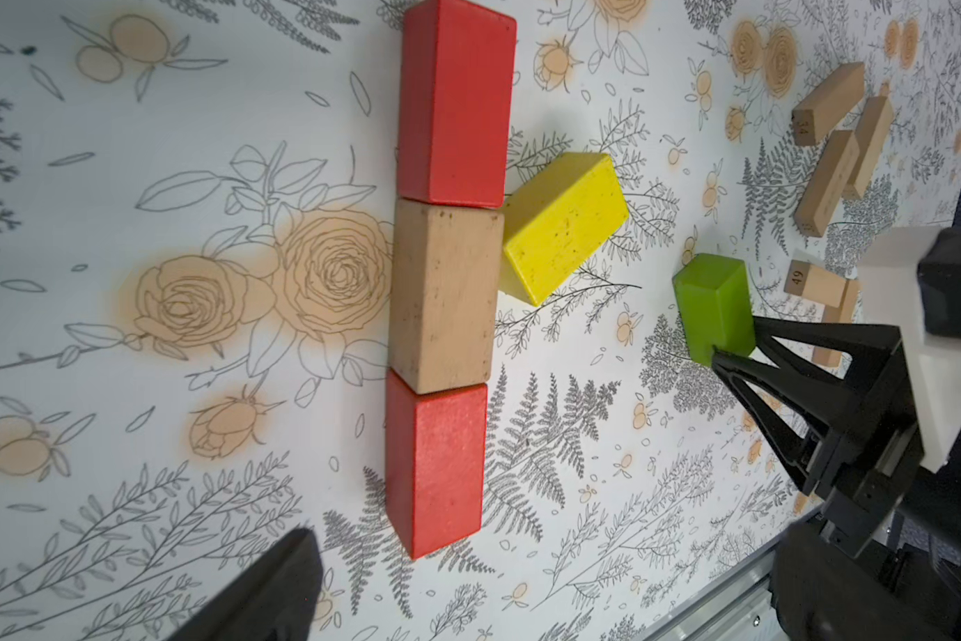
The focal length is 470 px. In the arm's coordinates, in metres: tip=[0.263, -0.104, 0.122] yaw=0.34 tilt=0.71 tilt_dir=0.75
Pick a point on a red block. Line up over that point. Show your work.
Red block: pixel (457, 68)
Going straight down, the gripper lands at: (365, 377)
Gap right in the picture ≈ 0.025 m
Gap up in the picture ≈ 0.099 m
Picture right, in the arm's axes = (cos(yaw), sin(yaw)) = (cos(0.34), sin(0.34)) = (0.943, 0.333)
Picture up, in the arm's axes = (-sin(yaw), cos(yaw)) = (-0.333, 0.943)
Move = gap right * picture right + gap up * picture up = 0.025 * (0.943, 0.333) + 0.099 * (-0.333, 0.943) = (-0.009, 0.102) m
Goal = tip + move = (0.263, -0.104) + (-0.009, 0.102) = (0.254, -0.002) m
Distance to move = sqrt((-0.009)^2 + 0.102^2) = 0.102 m
Lined up before the move (within 0.02 m)? 0.102 >= 0.02, so no
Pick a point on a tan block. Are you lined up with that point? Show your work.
Tan block: pixel (448, 240)
Going straight down, the gripper lands at: (365, 377)
Gap right in the picture ≈ 0.020 m
Gap up in the picture ≈ 0.050 m
Picture right, in the arm's axes = (cos(yaw), sin(yaw)) = (cos(0.34), sin(0.34)) = (0.943, 0.333)
Picture up, in the arm's axes = (-sin(yaw), cos(yaw)) = (-0.333, 0.943)
Move = gap right * picture right + gap up * picture up = 0.020 * (0.943, 0.333) + 0.050 * (-0.333, 0.943) = (0.002, 0.054) m
Goal = tip + move = (0.263, -0.104) + (0.002, 0.054) = (0.265, -0.050) m
Distance to move = sqrt(0.002^2 + 0.054^2) = 0.054 m
Lined up (within 0.02 m)? 0.054 >= 0.02, so no
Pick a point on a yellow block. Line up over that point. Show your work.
Yellow block: pixel (564, 213)
Going straight down, the gripper lands at: (365, 377)
Gap right in the picture ≈ 0.068 m
Gap up in the picture ≈ 0.055 m
Picture right, in the arm's axes = (cos(yaw), sin(yaw)) = (cos(0.34), sin(0.34)) = (0.943, 0.333)
Picture up, in the arm's axes = (-sin(yaw), cos(yaw)) = (-0.333, 0.943)
Move = gap right * picture right + gap up * picture up = 0.068 * (0.943, 0.333) + 0.055 * (-0.333, 0.943) = (0.046, 0.075) m
Goal = tip + move = (0.263, -0.104) + (0.046, 0.075) = (0.309, -0.029) m
Distance to move = sqrt(0.046^2 + 0.075^2) = 0.088 m
Lined up before the move (within 0.02 m)? 0.088 >= 0.02, so no
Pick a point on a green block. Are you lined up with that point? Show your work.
Green block: pixel (708, 283)
Going straight down, the gripper lands at: (365, 377)
Gap right in the picture ≈ 0.183 m
Gap up in the picture ≈ 0.014 m
Picture right, in the arm's axes = (cos(yaw), sin(yaw)) = (cos(0.34), sin(0.34)) = (0.943, 0.333)
Picture up, in the arm's axes = (-sin(yaw), cos(yaw)) = (-0.333, 0.943)
Move = gap right * picture right + gap up * picture up = 0.183 * (0.943, 0.333) + 0.014 * (-0.333, 0.943) = (0.168, 0.074) m
Goal = tip + move = (0.263, -0.104) + (0.168, 0.074) = (0.431, -0.030) m
Distance to move = sqrt(0.168^2 + 0.074^2) = 0.184 m
Lined up (within 0.02 m)? 0.184 >= 0.02, so no
